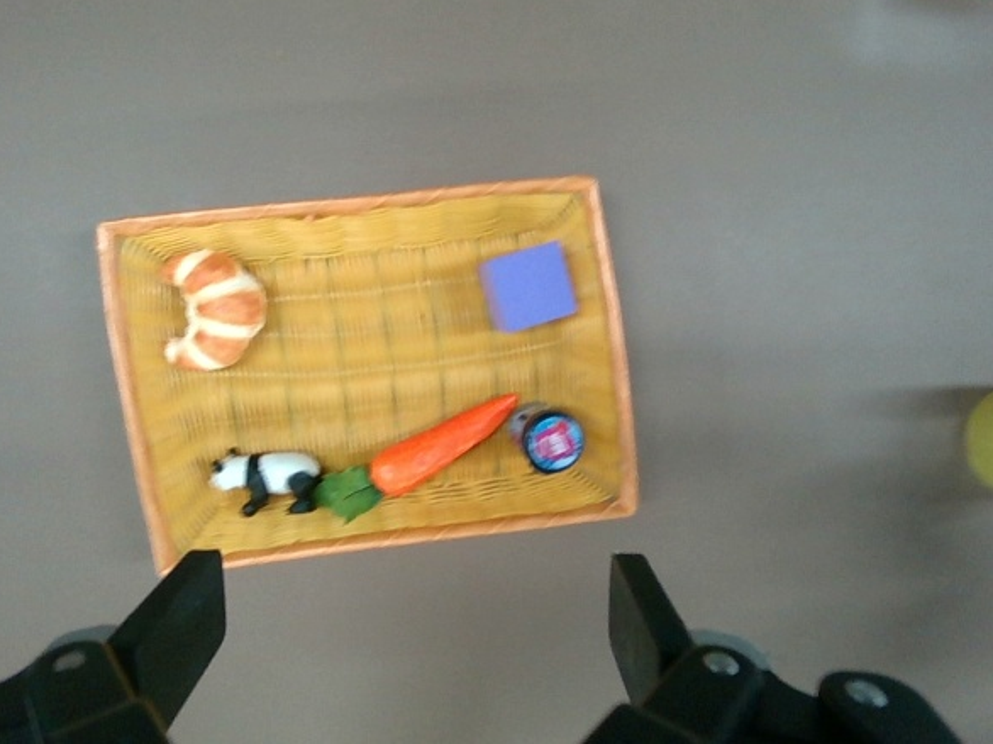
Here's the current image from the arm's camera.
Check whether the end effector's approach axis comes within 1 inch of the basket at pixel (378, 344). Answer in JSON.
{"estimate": false}
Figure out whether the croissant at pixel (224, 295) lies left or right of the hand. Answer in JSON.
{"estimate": "left"}
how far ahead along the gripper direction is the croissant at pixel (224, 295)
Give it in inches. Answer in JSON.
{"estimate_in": 14.3}
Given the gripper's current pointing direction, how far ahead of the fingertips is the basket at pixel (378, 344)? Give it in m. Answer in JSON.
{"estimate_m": 0.419}
